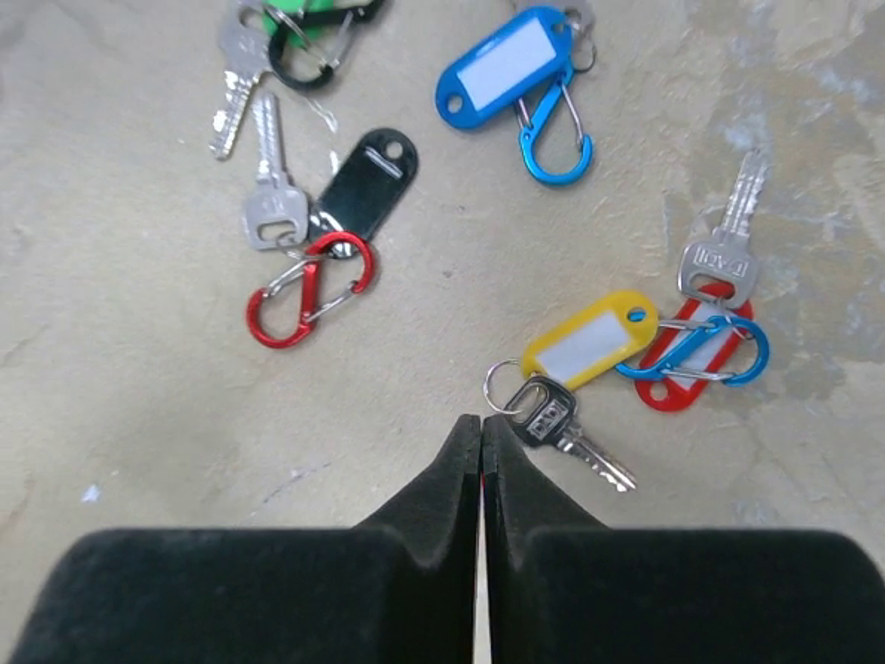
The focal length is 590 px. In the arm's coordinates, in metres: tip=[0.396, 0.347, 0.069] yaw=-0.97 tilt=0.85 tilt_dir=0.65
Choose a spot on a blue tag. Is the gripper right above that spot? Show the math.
Blue tag: at (530, 48)
Going straight down, the gripper lands at: (491, 402)
Offset right in the image ≈ 0.014 m
Offset up in the image ≈ 0.113 m
Image right, in the arm's axes = (cos(yaw), sin(yaw)) = (cos(-0.97), sin(-0.97)) = (0.565, -0.825)
Image up, in the arm's axes = (-sin(yaw), cos(yaw)) = (0.825, 0.565)
Move = offset right * image right + offset up * image up = 0.014 * (0.565, -0.825) + 0.113 * (0.825, 0.565) = (0.101, 0.052) m
Target = tip + move = (0.396, 0.347) + (0.101, 0.052) = (0.497, 0.399) m
Distance to move = sqrt(0.101^2 + 0.052^2) = 0.114 m
Lined up (within 0.02 m)? 0.114 >= 0.02, so no
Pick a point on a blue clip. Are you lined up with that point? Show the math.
Blue clip: at (702, 331)
Going straight down, the gripper lands at: (491, 402)
Offset right in the image ≈ 0.070 m
Offset up in the image ≈ 0.025 m
Image right, in the arm's axes = (cos(yaw), sin(yaw)) = (cos(-0.97), sin(-0.97)) = (0.565, -0.825)
Image up, in the arm's axes = (-sin(yaw), cos(yaw)) = (0.825, 0.565)
Move = offset right * image right + offset up * image up = 0.070 * (0.565, -0.825) + 0.025 * (0.825, 0.565) = (0.060, -0.044) m
Target = tip + move = (0.396, 0.347) + (0.060, -0.044) = (0.456, 0.303) m
Distance to move = sqrt(0.060^2 + (-0.044)^2) = 0.074 m
Lined up (within 0.02 m)? 0.074 >= 0.02, so no
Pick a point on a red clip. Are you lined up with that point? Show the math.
Red clip: at (305, 268)
Going straight down, the gripper lands at: (491, 402)
Offset right in the image ≈ -0.062 m
Offset up in the image ≈ 0.046 m
Image right, in the arm's axes = (cos(yaw), sin(yaw)) = (cos(-0.97), sin(-0.97)) = (0.565, -0.825)
Image up, in the arm's axes = (-sin(yaw), cos(yaw)) = (0.825, 0.565)
Move = offset right * image right + offset up * image up = -0.062 * (0.565, -0.825) + 0.046 * (0.825, 0.565) = (0.003, 0.077) m
Target = tip + move = (0.396, 0.347) + (0.003, 0.077) = (0.399, 0.424) m
Distance to move = sqrt(0.003^2 + 0.077^2) = 0.077 m
Lined up (within 0.02 m)? 0.077 >= 0.02, so no
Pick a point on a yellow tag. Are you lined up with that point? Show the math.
Yellow tag: at (613, 328)
Going straight down, the gripper lands at: (491, 402)
Offset right in the image ≈ 0.041 m
Offset up in the image ≈ 0.026 m
Image right, in the arm's axes = (cos(yaw), sin(yaw)) = (cos(-0.97), sin(-0.97)) = (0.565, -0.825)
Image up, in the arm's axes = (-sin(yaw), cos(yaw)) = (0.825, 0.565)
Move = offset right * image right + offset up * image up = 0.041 * (0.565, -0.825) + 0.026 * (0.825, 0.565) = (0.045, -0.019) m
Target = tip + move = (0.396, 0.347) + (0.045, -0.019) = (0.441, 0.328) m
Distance to move = sqrt(0.045^2 + (-0.019)^2) = 0.049 m
Lined up (within 0.02 m)? 0.049 >= 0.02, so no
